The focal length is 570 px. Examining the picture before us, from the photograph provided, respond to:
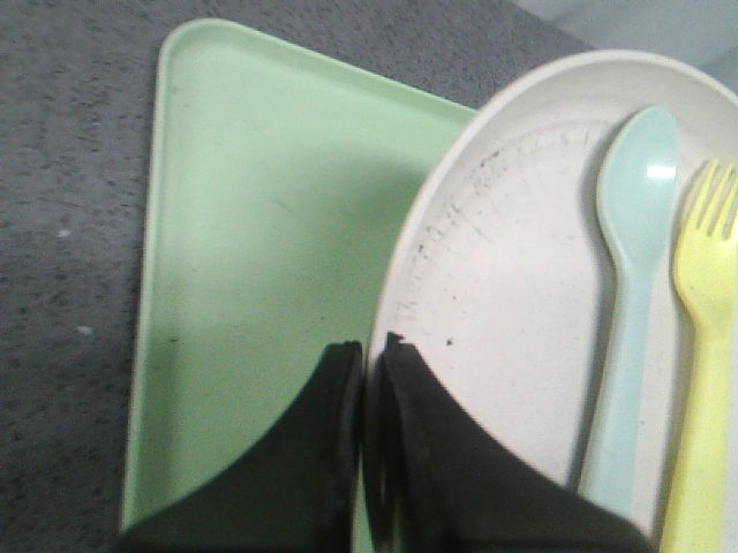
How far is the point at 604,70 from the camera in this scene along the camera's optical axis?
15.6cm

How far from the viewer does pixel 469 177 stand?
5.88 inches

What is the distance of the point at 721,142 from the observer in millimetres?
188

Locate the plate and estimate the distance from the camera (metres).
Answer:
(507, 288), 0.158 metres

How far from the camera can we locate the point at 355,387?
94mm

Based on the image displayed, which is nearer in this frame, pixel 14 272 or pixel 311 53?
pixel 14 272

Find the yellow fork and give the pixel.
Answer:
(703, 347)

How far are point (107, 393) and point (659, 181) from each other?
195 mm

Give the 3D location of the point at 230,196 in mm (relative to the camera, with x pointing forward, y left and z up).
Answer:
(248, 61, 25)

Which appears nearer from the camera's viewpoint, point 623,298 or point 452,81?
point 623,298

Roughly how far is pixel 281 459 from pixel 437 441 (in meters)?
0.02

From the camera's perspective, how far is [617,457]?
0.542ft

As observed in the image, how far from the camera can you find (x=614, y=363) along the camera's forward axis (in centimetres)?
17.3

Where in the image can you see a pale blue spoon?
(633, 264)

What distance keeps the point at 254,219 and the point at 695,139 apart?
17.1 centimetres

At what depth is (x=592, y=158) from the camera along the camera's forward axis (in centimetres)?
17.6

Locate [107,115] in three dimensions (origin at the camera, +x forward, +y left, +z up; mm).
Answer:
(230, 105, 55)

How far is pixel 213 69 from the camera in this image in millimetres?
266

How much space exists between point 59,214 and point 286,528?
0.19 metres

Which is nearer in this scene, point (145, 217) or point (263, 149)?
point (145, 217)

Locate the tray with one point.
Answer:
(265, 243)
